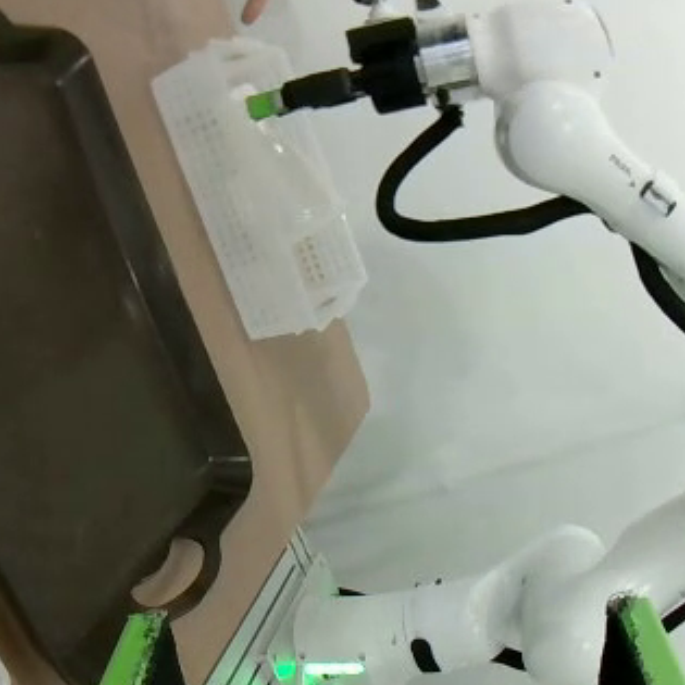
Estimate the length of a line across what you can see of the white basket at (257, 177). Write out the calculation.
Real size ≈ 27.5 cm
Opposite edges: (208, 45), (314, 328)
Size in the image = sqrt((314 - 208)^2 + (328 - 45)^2) = 302 px
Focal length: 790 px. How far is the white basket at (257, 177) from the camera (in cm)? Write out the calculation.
Depth = focal length * real size / size in the image = 790 * 27.5 / 302 = 71.9 cm
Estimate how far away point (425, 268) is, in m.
1.786
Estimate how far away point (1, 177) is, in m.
0.460
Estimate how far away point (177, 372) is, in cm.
60.8
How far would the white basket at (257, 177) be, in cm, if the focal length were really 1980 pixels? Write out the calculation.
Depth = focal length * real size / size in the image = 1980 * 27.5 / 302 = 180.3 cm
